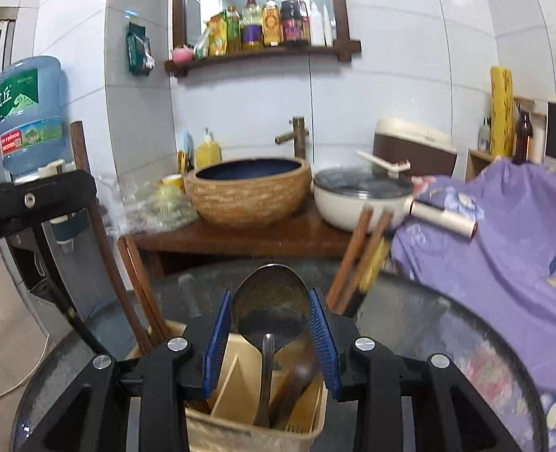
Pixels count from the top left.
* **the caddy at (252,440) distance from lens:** 12cm.
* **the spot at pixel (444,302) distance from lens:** 39cm.
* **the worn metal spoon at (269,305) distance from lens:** 12cm.
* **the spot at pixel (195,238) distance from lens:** 69cm.
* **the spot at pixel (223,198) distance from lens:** 65cm.
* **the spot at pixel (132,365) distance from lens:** 7cm.
